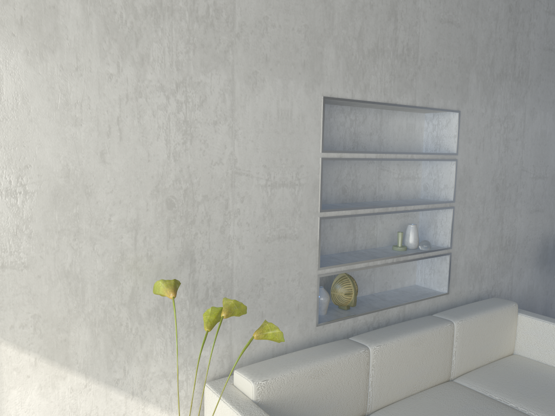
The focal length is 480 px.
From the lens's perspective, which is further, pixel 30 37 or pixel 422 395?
pixel 422 395

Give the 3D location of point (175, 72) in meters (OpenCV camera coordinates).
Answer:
(-0.34, -0.45, 1.61)

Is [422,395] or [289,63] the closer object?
[289,63]

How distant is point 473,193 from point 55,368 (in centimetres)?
220

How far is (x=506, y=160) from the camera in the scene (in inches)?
111

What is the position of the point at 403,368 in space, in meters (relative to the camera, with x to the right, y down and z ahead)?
(0.55, 0.70, 2.09)

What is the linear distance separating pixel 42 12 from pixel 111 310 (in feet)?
3.03

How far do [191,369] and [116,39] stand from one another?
3.83 feet

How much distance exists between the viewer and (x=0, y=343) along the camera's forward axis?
1.40 metres

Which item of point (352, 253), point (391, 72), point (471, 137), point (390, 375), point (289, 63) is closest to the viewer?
point (289, 63)

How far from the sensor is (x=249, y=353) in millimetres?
1911

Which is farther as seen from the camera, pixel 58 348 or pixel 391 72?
pixel 391 72

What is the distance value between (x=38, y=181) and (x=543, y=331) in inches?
97.5

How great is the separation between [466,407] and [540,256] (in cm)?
155

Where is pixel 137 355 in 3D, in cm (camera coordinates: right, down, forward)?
(-48, 50, 164)

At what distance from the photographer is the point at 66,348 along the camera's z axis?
1506 millimetres

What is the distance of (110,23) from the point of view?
4.85ft

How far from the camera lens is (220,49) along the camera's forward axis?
1697 mm

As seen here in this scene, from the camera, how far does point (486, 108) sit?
8.68ft

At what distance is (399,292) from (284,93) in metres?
1.34

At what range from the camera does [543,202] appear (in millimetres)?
3115

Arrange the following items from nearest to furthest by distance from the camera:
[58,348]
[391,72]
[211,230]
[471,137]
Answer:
[58,348]
[211,230]
[391,72]
[471,137]

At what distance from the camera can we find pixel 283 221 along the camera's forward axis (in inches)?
76.3
